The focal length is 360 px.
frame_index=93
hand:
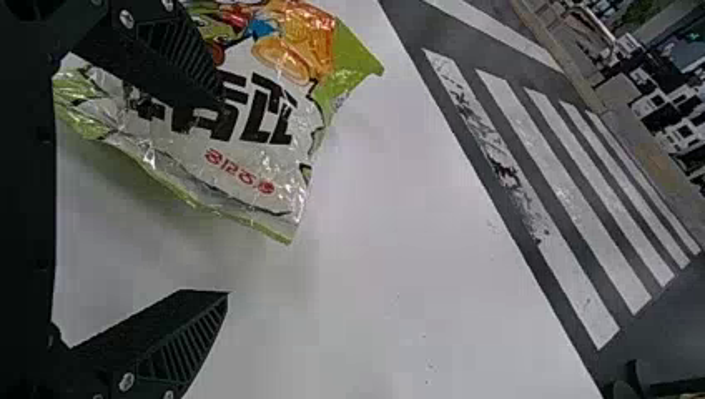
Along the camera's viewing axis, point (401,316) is 0.9 ft out.
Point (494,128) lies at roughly 8.9 ft from the camera.
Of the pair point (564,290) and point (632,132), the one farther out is point (632,132).
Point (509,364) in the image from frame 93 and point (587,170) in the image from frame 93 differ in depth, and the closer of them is point (509,364) in the image from frame 93.
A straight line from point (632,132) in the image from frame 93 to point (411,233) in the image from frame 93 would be 23.3 ft long.
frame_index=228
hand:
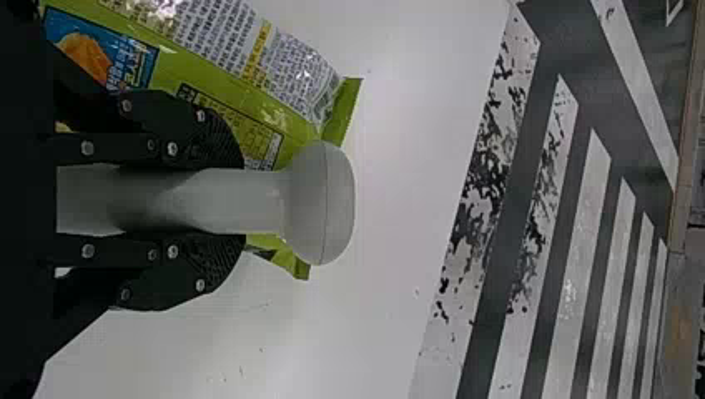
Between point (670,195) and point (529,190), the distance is 13.8 ft.
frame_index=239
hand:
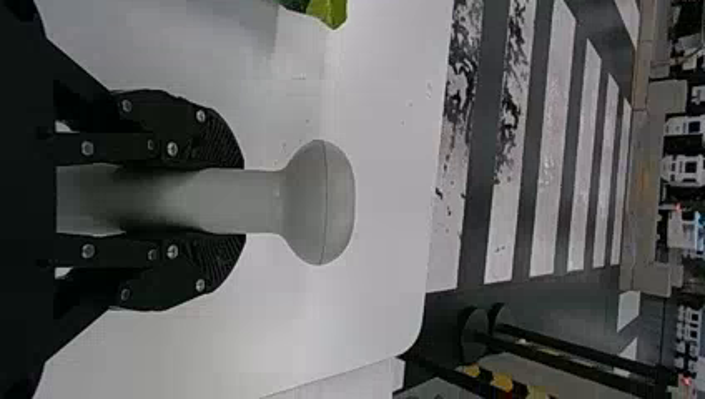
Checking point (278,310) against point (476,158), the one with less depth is point (278,310).
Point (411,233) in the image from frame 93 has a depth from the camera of 1.1 ft.
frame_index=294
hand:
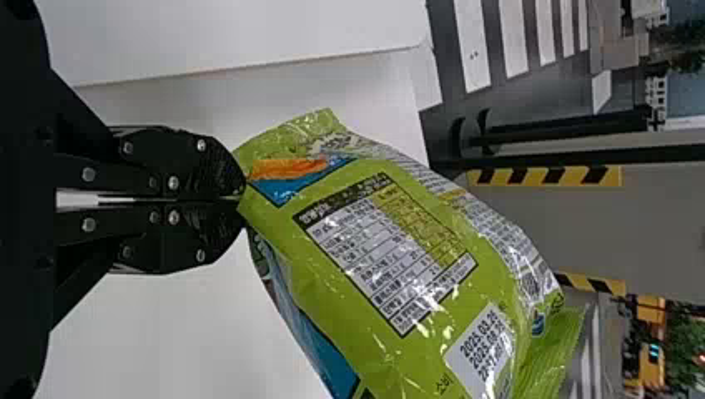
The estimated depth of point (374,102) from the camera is 1.4 ft.
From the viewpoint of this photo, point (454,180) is 7.0 ft away.
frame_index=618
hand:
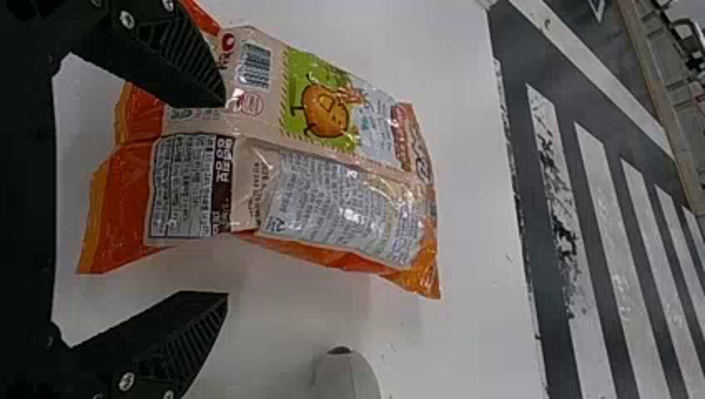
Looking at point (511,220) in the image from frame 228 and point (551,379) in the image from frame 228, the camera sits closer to point (511,220) in the image from frame 228.
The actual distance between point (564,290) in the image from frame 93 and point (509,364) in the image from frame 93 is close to 6.6 ft.
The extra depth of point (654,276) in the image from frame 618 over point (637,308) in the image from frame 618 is 1.4 ft.
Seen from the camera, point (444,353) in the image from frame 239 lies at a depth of 6.3 ft.
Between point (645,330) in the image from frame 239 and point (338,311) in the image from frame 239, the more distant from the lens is point (645,330) in the image from frame 239.
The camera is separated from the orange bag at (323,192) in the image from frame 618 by 0.7 ft.
